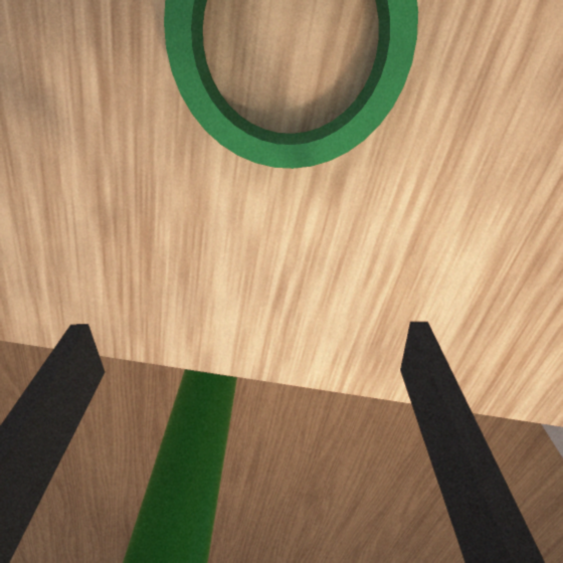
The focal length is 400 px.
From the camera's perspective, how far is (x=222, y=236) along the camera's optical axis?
0.225 m

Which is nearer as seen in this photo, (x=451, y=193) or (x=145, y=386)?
(x=451, y=193)

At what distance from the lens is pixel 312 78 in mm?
183

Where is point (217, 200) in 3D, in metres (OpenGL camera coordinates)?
(-0.034, 0.043, -0.214)

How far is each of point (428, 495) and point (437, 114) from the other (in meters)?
1.790

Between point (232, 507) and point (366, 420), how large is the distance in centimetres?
74.8

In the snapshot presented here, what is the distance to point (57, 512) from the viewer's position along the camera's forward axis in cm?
175.4

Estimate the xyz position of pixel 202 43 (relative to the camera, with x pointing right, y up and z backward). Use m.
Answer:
(-0.034, 0.103, -0.175)

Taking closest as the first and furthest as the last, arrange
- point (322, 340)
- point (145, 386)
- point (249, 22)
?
point (249, 22)
point (322, 340)
point (145, 386)

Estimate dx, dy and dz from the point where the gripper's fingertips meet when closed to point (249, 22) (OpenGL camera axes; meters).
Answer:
(-0.004, 0.130, -0.053)

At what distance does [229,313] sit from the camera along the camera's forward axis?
0.253 metres

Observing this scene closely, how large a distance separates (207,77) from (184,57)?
17mm

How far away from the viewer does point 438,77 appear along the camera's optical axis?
182 mm

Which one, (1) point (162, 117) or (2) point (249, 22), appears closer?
(2) point (249, 22)

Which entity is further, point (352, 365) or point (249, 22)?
point (352, 365)

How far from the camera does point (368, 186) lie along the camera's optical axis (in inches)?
8.21

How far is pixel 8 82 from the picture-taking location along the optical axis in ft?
0.613

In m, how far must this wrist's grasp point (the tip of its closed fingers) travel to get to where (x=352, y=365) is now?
0.168

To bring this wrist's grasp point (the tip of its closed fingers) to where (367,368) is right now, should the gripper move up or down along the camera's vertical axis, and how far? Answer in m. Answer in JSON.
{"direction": "down", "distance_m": 0.040}

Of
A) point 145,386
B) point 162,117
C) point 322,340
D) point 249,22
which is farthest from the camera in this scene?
point 145,386

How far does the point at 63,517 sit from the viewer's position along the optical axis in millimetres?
1774

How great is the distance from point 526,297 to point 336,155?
0.153 m

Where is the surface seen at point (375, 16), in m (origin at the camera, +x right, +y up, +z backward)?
(0.040, 0.112, -0.170)

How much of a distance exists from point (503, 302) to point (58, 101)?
0.263 m

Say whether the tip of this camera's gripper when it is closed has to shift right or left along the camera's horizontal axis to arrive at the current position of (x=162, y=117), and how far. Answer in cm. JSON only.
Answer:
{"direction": "left", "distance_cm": 4.8}

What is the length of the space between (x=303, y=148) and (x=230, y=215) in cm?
6.1

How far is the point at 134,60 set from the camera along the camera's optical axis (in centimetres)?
18.1
